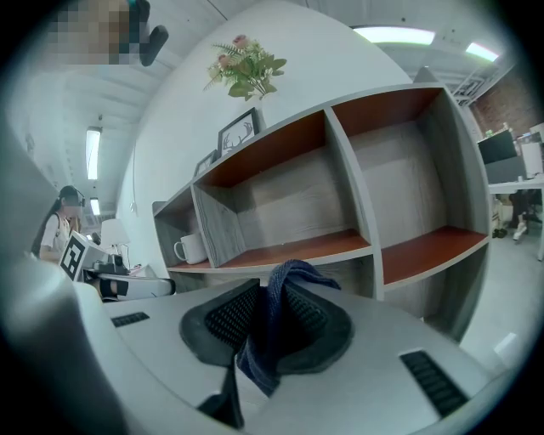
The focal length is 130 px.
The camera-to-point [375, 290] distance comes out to fifteen centimetres.
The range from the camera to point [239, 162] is twenty-five centimetres.
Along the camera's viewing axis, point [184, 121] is fifty centimetres out.
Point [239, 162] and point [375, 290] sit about thirty-three centimetres from each other.
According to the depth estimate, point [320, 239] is twenty-seven centimetres from the camera.
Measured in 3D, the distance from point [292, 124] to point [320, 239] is twenty-three centimetres.
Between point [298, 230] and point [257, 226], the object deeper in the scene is point [257, 226].
